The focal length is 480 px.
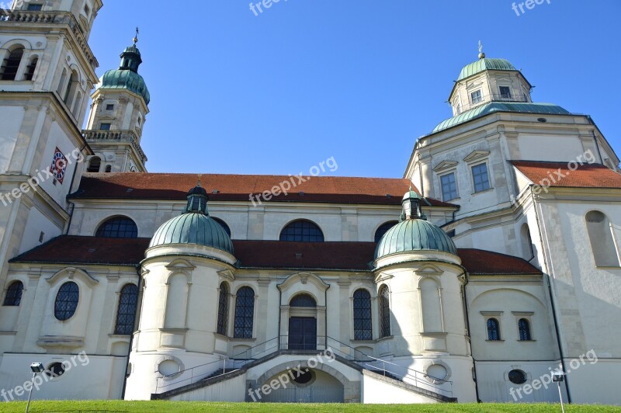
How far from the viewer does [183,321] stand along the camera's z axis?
67.3ft

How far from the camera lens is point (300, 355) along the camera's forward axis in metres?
20.3

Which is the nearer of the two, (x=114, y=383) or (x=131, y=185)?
(x=114, y=383)

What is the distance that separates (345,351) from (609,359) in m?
11.7

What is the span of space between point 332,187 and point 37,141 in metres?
17.0

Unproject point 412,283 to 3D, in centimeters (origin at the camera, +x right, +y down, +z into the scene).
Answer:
(457, 346, 2155)

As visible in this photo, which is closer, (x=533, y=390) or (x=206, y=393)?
(x=206, y=393)

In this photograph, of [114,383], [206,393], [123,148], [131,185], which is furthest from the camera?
[123,148]

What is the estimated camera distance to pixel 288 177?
32.8 m

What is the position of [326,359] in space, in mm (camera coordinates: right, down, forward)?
(669, 6449, 20250)

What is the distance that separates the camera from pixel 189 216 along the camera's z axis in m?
23.2

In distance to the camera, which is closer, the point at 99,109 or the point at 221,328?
the point at 221,328

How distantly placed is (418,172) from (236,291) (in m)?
15.5

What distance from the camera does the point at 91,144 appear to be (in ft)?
135

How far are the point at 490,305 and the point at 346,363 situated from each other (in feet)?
28.0

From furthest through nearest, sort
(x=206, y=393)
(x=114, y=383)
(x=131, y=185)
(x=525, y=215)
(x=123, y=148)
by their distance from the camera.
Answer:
(x=123, y=148) → (x=131, y=185) → (x=525, y=215) → (x=114, y=383) → (x=206, y=393)

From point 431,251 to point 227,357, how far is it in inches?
413

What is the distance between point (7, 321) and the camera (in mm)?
22234

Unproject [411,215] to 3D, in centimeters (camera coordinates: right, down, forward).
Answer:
(518, 46, 2483)

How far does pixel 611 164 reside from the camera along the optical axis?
3017 centimetres

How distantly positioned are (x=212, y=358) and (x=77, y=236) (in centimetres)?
1192

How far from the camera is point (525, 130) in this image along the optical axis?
95.7ft

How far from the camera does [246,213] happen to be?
28.7 m
